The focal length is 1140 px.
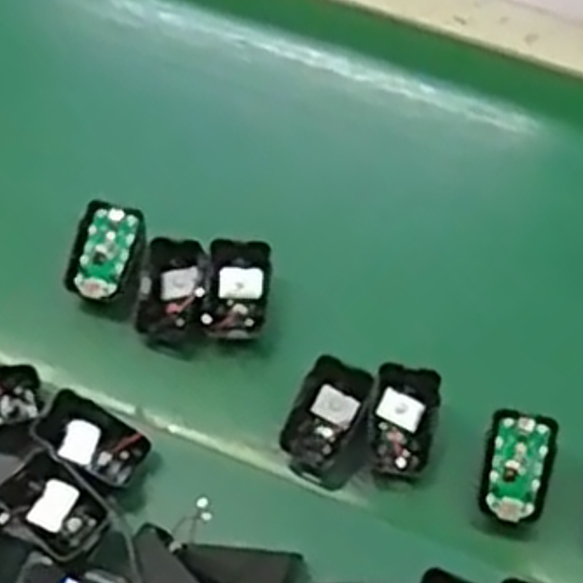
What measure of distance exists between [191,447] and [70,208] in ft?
0.715

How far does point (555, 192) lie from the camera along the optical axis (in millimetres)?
874

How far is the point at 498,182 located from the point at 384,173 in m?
0.088

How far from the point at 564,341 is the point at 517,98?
7.96 inches

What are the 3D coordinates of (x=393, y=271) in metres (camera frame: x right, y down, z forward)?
(0.077, -0.015, 0.863)

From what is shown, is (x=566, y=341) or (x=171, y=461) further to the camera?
(x=566, y=341)

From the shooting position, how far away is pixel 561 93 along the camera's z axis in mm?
909

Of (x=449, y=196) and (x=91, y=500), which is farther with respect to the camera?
(x=449, y=196)

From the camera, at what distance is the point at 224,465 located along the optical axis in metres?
0.753

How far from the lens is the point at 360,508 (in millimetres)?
740

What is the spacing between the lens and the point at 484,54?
937 millimetres

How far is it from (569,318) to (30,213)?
0.408m

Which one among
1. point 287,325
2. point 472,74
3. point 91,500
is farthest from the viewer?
point 472,74

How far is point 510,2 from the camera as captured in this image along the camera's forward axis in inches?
37.89

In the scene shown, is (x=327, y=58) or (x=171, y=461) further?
(x=327, y=58)

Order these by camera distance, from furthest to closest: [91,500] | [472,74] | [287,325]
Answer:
1. [472,74]
2. [287,325]
3. [91,500]

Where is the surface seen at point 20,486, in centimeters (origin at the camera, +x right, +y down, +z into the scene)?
(-16.5, 12.0, 71.5)

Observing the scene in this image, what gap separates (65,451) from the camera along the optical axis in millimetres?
734

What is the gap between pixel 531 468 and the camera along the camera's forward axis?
0.705m

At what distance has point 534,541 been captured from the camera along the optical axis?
27.55 inches

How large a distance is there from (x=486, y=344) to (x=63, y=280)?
0.310 m

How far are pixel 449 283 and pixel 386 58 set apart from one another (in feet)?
0.661

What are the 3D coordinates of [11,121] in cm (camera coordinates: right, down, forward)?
(-21.1, -12.8, 91.2)
